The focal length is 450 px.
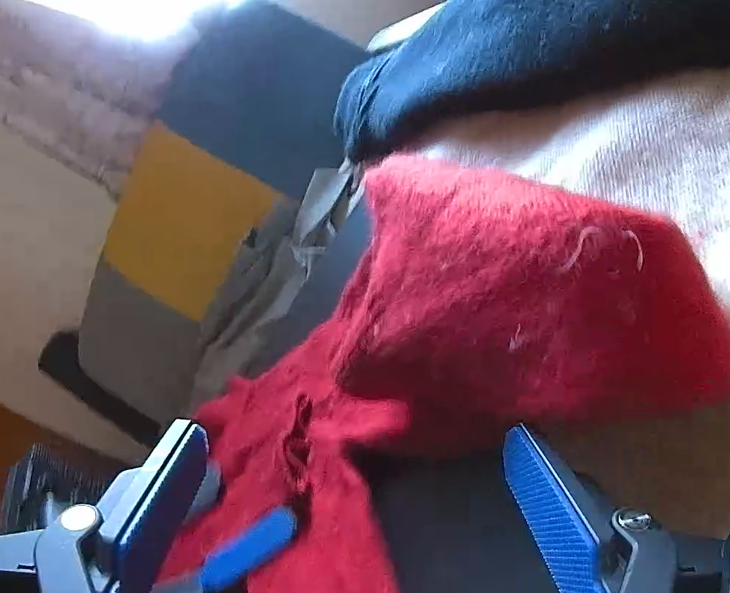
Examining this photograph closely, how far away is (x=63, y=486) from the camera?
0.204m

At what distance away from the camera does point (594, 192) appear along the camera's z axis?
0.128 metres

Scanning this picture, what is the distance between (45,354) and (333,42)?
1.272 m

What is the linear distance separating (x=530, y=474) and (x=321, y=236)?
2.231 ft

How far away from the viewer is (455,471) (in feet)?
0.578

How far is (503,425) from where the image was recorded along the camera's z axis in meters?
0.152

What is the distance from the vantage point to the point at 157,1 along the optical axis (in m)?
0.848

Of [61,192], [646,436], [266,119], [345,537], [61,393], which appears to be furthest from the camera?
[61,393]

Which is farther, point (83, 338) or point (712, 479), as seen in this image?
point (83, 338)

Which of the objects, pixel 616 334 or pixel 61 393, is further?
pixel 61 393

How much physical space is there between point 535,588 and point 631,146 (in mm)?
142

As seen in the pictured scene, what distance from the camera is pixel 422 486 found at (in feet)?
0.621

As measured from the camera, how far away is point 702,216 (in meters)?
0.095

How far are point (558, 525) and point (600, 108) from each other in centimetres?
13.1

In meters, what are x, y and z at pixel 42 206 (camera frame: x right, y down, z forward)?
(-0.954, -0.270, 1.073)

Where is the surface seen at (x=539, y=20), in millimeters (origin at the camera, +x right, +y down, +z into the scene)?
(69, -107, 143)

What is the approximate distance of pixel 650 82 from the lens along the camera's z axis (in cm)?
11.6

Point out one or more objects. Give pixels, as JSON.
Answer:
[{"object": "sweater", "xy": [500, 285]}]
